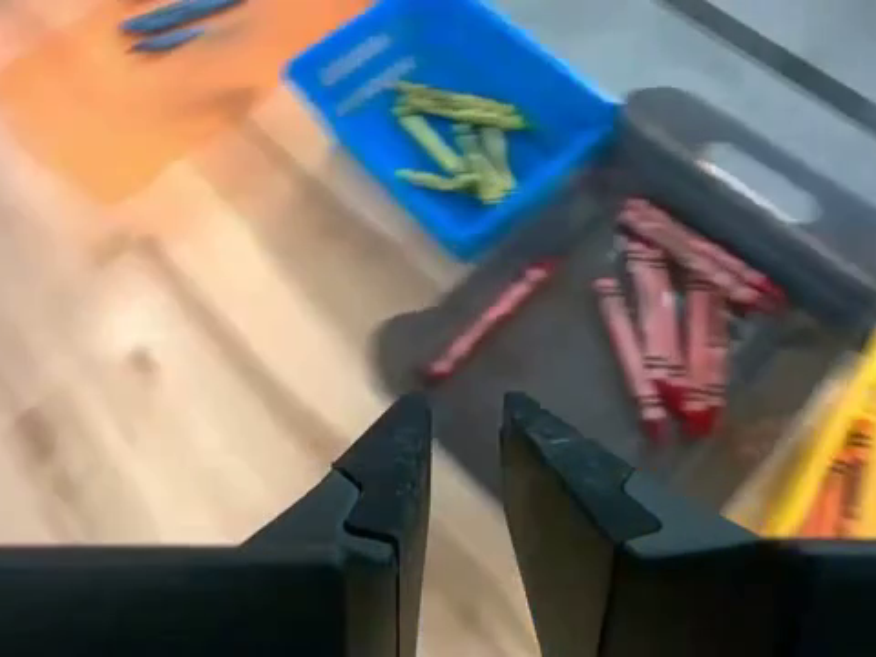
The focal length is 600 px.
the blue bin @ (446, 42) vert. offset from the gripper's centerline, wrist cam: up by 9.0 centimetres
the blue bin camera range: 36.9 centimetres
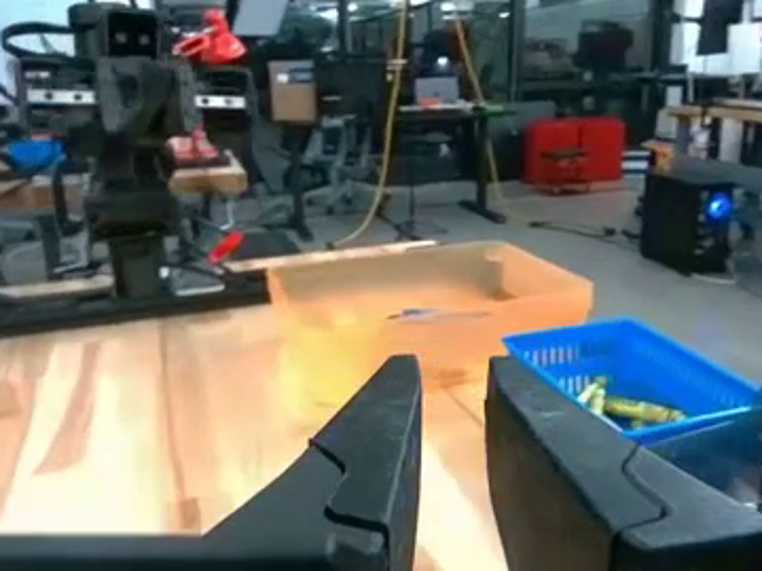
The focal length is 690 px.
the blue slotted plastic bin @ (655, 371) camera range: 49.7 centimetres
